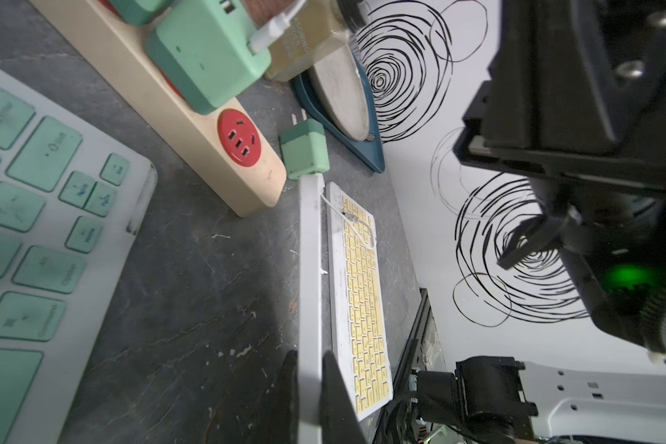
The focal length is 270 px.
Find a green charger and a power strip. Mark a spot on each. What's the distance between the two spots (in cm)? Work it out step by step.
Green charger: at (195, 46), depth ~ 12.2 cm
Power strip: at (108, 41), depth ~ 12.7 cm
Difference in the image plane ~ 4.4 cm
Depth difference = 12.7 - 12.2 = 0.5 cm
Straight-line distance = sqrt(difference in the image plane**2 + depth difference**2) = sqrt(4.4**2 + 0.5**2) = 4.4 cm
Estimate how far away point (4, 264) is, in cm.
9.5
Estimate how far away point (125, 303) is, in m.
0.126
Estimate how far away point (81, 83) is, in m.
0.132
